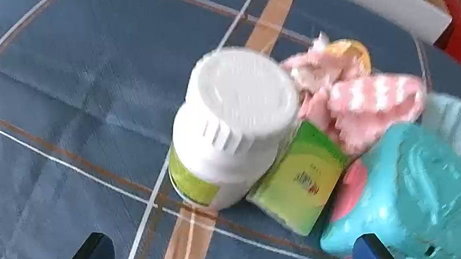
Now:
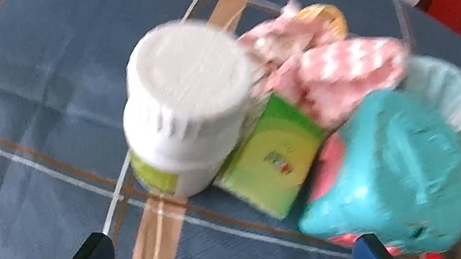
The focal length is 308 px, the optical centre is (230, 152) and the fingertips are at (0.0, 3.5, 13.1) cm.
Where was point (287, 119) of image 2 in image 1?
[316, 144]
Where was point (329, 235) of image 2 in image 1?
[347, 252]
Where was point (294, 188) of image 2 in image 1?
[318, 208]
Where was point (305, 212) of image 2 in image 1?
[326, 230]
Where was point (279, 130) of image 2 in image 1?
[309, 154]
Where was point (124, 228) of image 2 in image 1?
[157, 234]
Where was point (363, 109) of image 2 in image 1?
[385, 139]
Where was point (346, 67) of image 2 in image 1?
[372, 100]
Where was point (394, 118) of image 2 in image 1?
[413, 148]
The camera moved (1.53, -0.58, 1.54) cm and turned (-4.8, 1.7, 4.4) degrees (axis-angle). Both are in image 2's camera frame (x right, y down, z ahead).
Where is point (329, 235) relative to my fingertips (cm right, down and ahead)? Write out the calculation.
Match in image 1: (347, 252)
Lens distortion: too large to triangulate
Estimated depth ≈ 17.6 cm
Right of the camera ≈ 6.0 cm
Down from the camera ≈ 5.0 cm
From the fingertips = (right, down, depth) - fingertips = (6.0, 5.0, 17.6) - (0.0, 3.5, 13.1) = (6.0, 1.5, 4.5) cm
Between the fingers? no
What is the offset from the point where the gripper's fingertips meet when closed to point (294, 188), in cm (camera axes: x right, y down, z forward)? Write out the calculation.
Match in image 1: (318, 208)
Lens distortion: too large to triangulate
Estimated depth ≈ 18.1 cm
Right of the camera = (x - centre x) · depth / focal length = (294 - 230) · 18.1 / 308 = 3.8 cm
Down from the camera = (y - centre y) · depth / focal length = (188 - 152) · 18.1 / 308 = 2.1 cm
From the fingertips = (right, down, depth) - fingertips = (3.8, 2.1, 18.1) - (0.0, 3.5, 13.1) = (3.8, -1.4, 5.0) cm
Between the fingers? no
